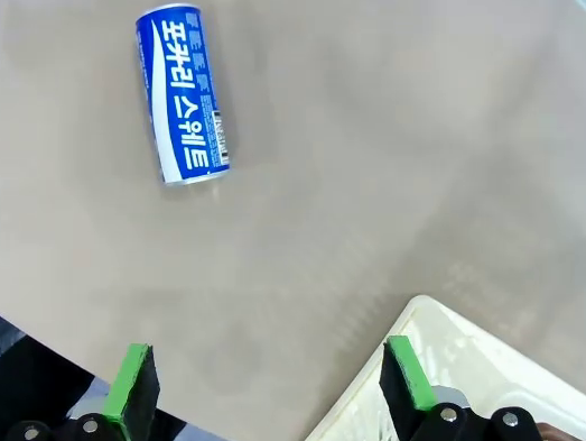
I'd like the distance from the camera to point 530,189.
348 millimeters
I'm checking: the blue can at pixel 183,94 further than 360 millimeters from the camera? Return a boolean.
false
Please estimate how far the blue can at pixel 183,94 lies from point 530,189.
321 millimeters
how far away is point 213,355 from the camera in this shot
361 millimeters
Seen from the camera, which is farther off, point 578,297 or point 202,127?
point 578,297
